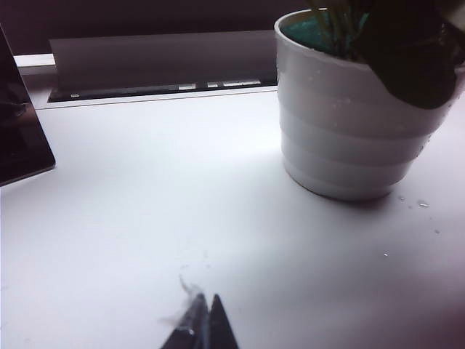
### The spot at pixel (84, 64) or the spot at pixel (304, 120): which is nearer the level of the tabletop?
spot at pixel (84, 64)

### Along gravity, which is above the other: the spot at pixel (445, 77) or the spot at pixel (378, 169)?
spot at pixel (445, 77)

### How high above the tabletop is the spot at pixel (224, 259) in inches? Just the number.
0.0

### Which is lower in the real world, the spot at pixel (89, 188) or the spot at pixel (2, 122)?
spot at pixel (89, 188)

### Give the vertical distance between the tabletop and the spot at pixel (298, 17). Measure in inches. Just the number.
5.4

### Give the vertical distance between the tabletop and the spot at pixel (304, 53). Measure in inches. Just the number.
5.0

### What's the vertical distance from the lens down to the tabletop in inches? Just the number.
8.0

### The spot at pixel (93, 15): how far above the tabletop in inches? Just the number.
3.2

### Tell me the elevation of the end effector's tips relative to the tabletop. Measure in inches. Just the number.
4.5

